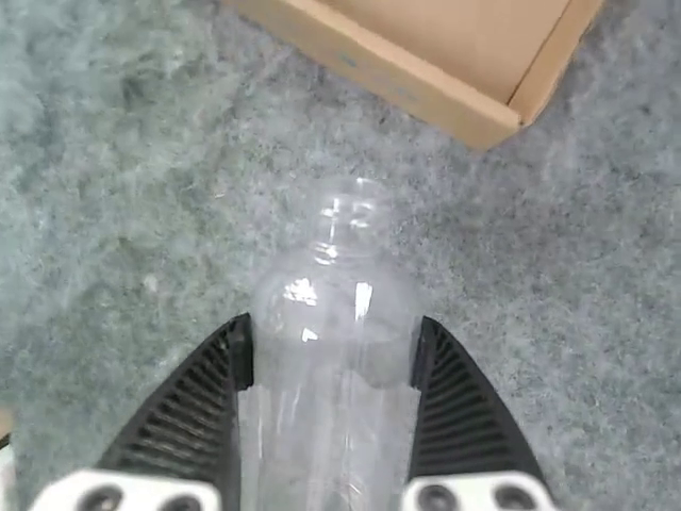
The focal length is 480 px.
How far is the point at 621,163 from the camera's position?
0.664ft

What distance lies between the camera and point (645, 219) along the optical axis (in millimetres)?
203

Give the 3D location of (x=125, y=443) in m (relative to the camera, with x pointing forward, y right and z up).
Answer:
(0.084, -0.039, -0.033)

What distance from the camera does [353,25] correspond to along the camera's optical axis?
0.152 metres

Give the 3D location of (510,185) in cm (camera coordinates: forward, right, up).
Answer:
(20.5, 6.8, 3.0)

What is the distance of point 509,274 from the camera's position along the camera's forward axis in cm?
20.6

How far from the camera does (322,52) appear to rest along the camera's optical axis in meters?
0.186

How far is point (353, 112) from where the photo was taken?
0.679ft

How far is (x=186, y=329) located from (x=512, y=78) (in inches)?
6.97

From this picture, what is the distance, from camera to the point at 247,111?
20.9cm

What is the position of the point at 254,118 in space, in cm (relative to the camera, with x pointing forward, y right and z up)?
(20.9, -4.2, 6.0)

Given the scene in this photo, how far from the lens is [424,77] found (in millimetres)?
151

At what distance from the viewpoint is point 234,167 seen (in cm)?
21.0

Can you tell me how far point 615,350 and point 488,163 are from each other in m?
0.096

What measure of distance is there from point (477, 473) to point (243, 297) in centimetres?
14.8

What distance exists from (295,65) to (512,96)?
0.093 metres

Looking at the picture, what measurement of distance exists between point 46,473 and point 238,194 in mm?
155

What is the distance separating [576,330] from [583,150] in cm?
7.6
